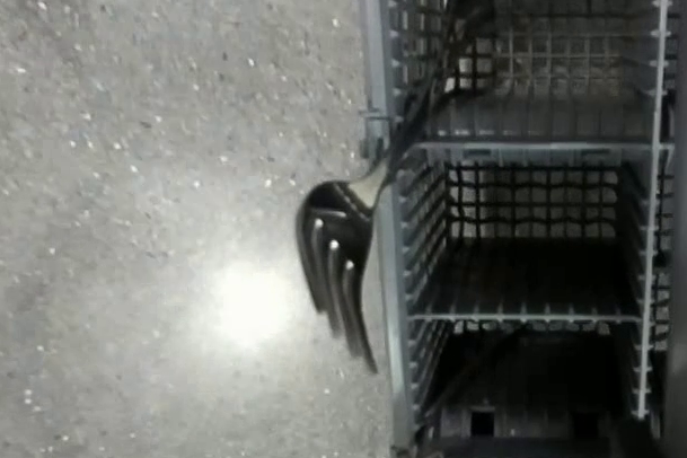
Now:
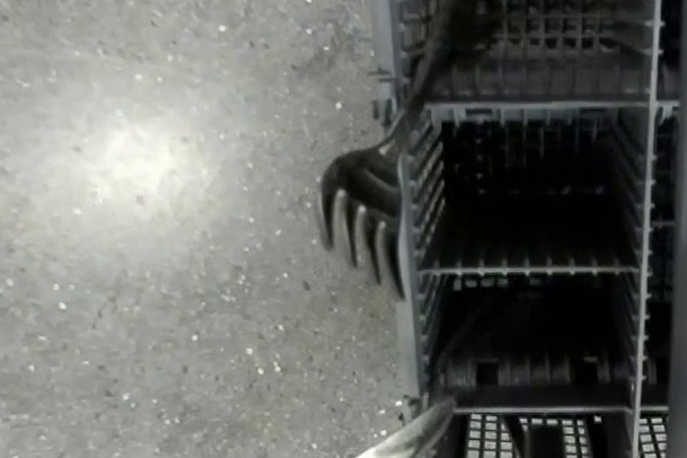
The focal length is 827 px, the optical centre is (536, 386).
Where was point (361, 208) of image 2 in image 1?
moved
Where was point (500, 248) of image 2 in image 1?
moved
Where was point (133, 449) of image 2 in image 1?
out of view
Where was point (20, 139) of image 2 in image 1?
[268, 348]
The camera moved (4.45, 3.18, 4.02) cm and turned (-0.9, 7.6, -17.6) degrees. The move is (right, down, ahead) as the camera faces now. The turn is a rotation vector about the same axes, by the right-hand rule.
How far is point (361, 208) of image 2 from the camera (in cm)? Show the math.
Match in image 1: it moved, so can't triangulate
Depth: about 22.6 cm
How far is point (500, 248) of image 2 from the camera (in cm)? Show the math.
Match in image 1: it moved, so can't triangulate
Depth: about 27.8 cm
